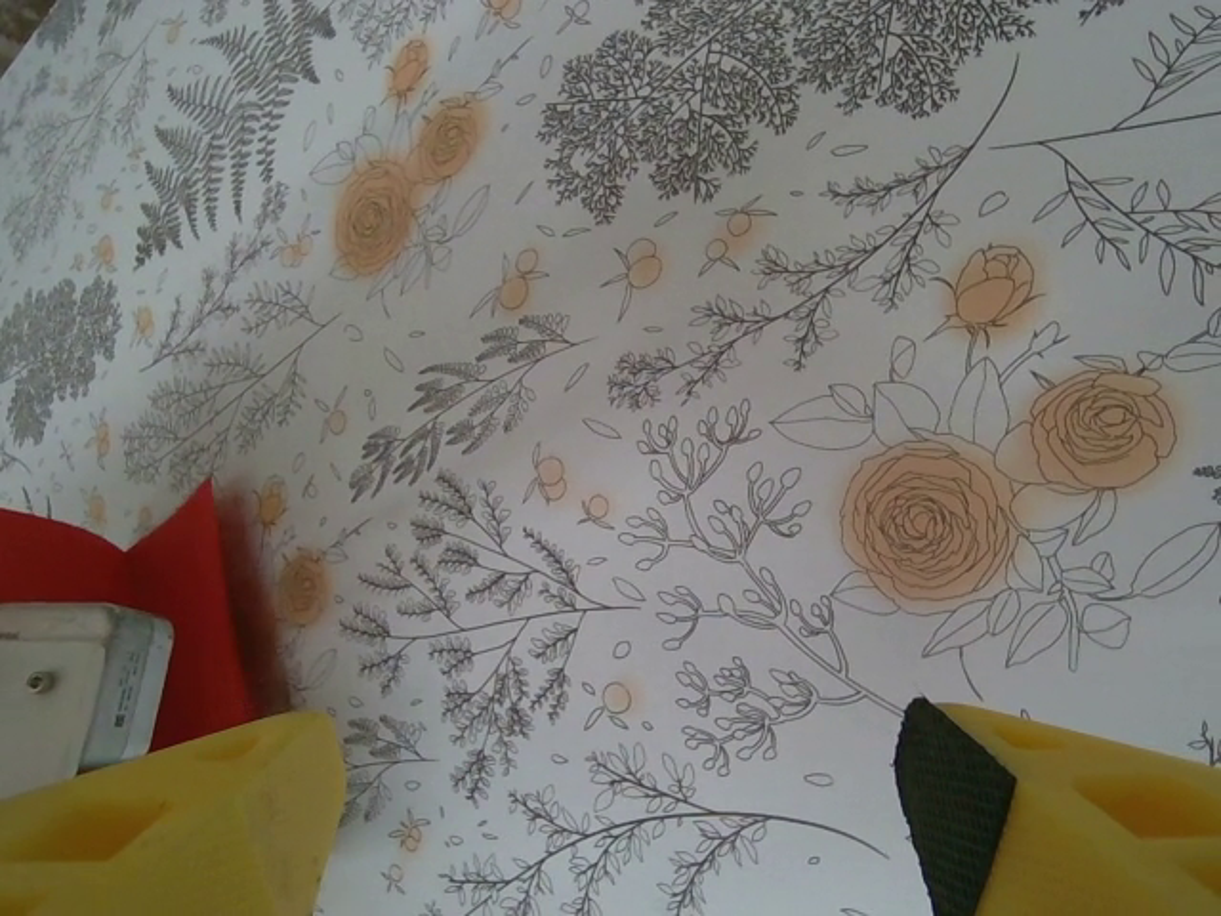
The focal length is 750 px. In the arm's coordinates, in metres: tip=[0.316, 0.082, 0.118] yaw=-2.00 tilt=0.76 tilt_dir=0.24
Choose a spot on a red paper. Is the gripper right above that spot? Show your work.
Red paper: pixel (172, 577)
Going straight down, the gripper lands at: (841, 648)
Gap right in the image ≈ -0.256 m
Gap up in the image ≈ 0.018 m
Image right, in the arm's axes = (cos(yaw), sin(yaw)) = (cos(-2.00), sin(-2.00)) = (-0.416, -0.909)
Image up, in the arm's axes = (-sin(yaw), cos(yaw)) = (0.909, -0.416)
Move = gap right × image right + gap up × image up = -0.256 × (-0.416, -0.909) + 0.018 × (0.909, -0.416) = (0.123, 0.225) m
Target = tip + move = (0.316, 0.082) + (0.123, 0.225) = (0.439, 0.307) m
Distance to move = √(0.123² + 0.225²) = 0.256 m
Lined up (within 0.02 m)? 0.256 ≥ 0.02, so no
